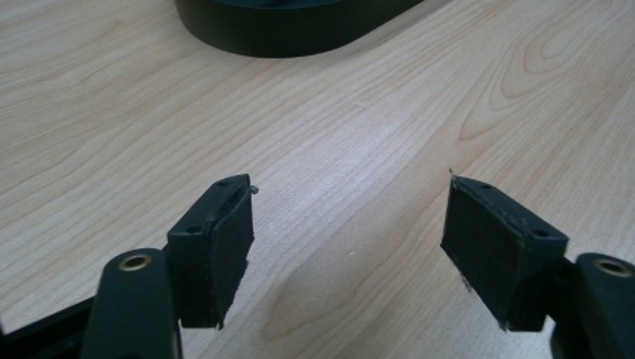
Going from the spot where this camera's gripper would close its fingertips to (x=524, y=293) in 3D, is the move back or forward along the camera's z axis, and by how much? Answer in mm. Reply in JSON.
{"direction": "back", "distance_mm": 45}

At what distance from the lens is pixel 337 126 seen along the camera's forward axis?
0.168 metres

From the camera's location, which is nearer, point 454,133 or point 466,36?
point 454,133

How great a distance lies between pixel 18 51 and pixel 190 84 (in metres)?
0.117

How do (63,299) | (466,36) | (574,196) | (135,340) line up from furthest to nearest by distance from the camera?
(466,36)
(574,196)
(63,299)
(135,340)

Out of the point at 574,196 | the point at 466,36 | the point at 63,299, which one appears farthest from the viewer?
the point at 466,36

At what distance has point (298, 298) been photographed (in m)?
0.120

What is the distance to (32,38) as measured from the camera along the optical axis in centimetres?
20.9

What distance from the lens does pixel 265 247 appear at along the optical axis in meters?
0.131

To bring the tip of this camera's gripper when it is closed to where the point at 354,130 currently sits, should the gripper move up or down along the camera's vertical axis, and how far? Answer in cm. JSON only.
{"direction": "up", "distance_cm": 3.3}

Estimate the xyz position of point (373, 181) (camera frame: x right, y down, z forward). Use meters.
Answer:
(0.026, 0.001, 0.149)

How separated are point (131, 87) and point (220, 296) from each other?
0.159 m

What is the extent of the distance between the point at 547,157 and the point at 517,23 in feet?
0.402

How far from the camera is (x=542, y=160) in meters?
0.156

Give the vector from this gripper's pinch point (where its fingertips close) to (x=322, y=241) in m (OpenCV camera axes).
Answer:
(-0.008, 0.018, 0.019)

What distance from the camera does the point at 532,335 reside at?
0.112 m

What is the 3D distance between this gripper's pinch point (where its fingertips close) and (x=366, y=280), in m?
0.034

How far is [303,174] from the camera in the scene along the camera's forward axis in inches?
5.94

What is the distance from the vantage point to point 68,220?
137mm

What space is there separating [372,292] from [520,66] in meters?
0.170

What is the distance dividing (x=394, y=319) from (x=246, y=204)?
0.069m

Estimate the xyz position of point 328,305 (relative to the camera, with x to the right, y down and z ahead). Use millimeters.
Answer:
(4, 46, 118)

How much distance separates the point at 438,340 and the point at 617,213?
0.101 metres

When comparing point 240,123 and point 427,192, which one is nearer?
point 427,192

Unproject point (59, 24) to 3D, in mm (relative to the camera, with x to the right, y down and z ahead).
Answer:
(-175, -105, 218)

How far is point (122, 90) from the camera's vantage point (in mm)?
183

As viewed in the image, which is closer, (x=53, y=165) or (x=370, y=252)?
(x=370, y=252)
